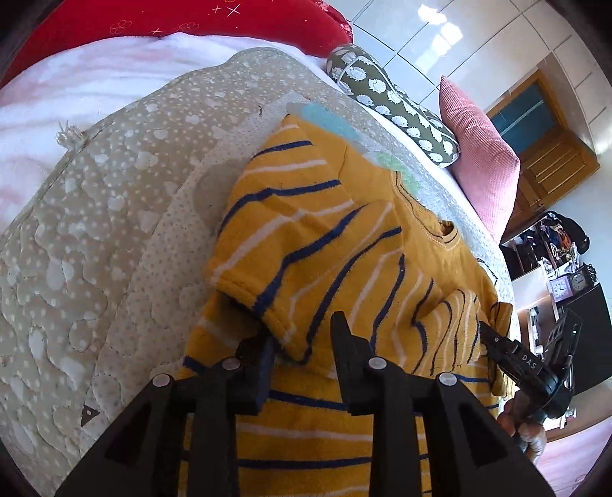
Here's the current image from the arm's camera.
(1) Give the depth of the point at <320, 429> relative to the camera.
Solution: 10.4 centimetres
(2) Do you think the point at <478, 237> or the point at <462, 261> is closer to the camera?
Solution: The point at <462, 261>
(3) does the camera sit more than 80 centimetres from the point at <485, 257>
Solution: Nope
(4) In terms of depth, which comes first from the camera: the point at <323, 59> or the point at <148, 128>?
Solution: The point at <148, 128>
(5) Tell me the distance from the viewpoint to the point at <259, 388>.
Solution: 6.9 centimetres
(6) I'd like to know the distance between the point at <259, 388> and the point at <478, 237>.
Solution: 58.3 centimetres
